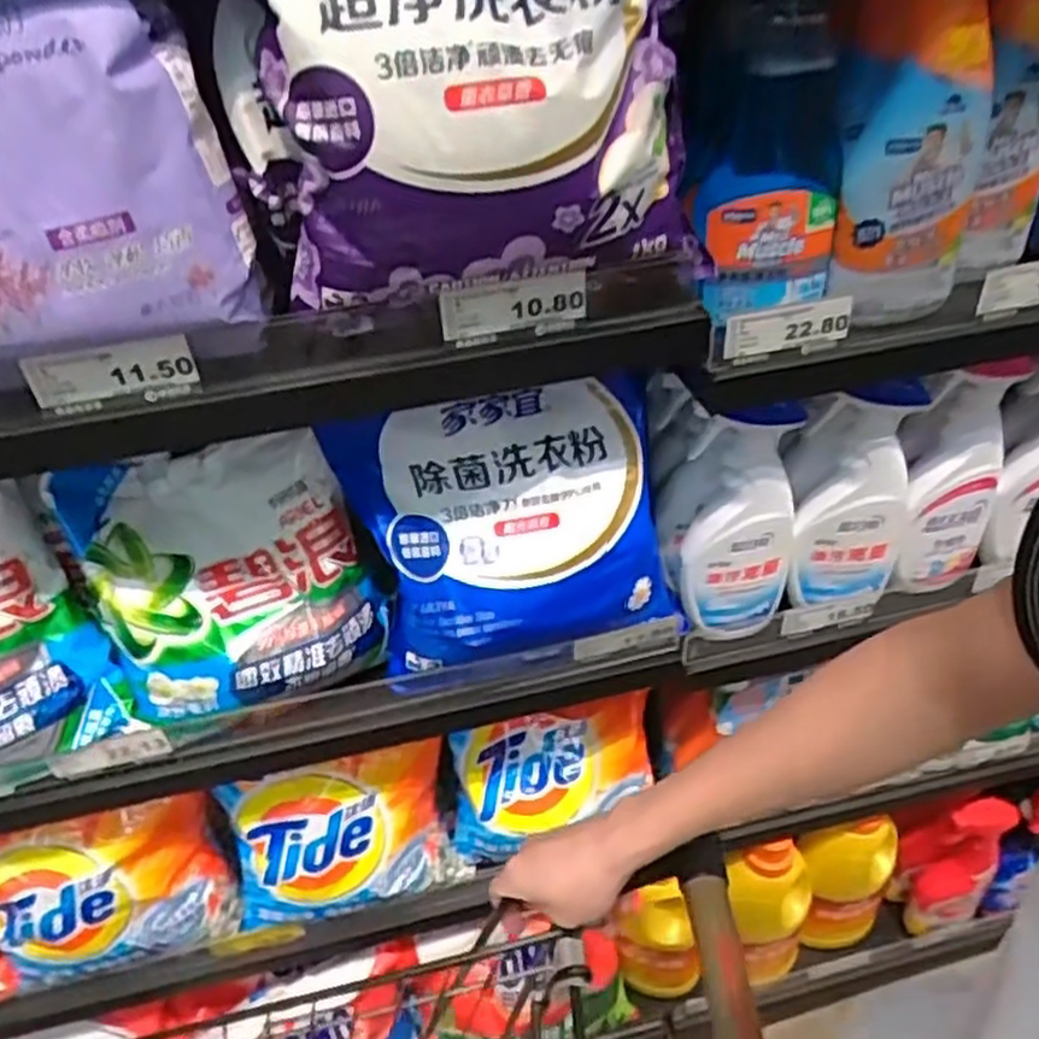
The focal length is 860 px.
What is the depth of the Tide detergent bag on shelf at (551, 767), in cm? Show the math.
Endpoints: (455, 803), (651, 759)
Physical span ≈ 21.2 cm
Apparent span = √((651 - 455)² + (803 - 759)²) = 201 px
Depth = focal length · physical span / apparent span = 860 · 21.2 / 201 = 90.7 cm
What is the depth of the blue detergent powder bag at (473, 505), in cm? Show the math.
Endpoints: (318, 444), (642, 387)
Physical span ≈ 25.8 cm
Apparent span = √((642 - 318)² + (444 - 387)²) = 329 px
Depth = focal length · physical span / apparent span = 860 · 25.8 / 329 = 67.4 cm
